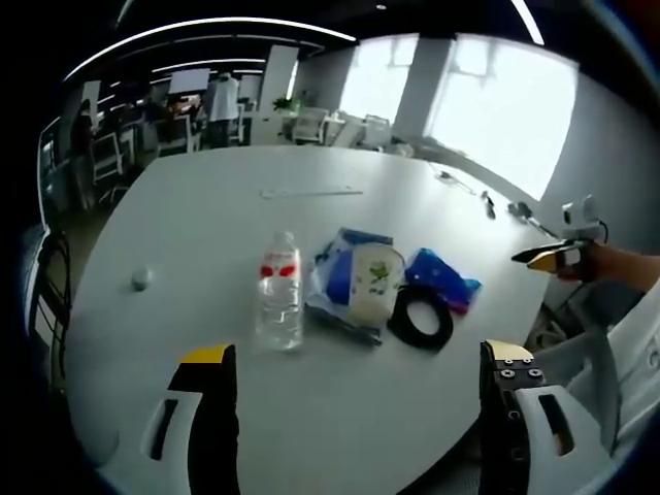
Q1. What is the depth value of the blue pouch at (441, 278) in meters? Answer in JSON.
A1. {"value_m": 0.358}

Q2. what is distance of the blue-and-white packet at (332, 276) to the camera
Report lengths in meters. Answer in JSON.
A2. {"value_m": 0.319}

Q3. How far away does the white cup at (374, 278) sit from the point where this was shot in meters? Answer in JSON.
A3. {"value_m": 0.249}

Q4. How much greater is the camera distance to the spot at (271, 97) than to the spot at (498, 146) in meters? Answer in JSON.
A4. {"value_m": 2.438}

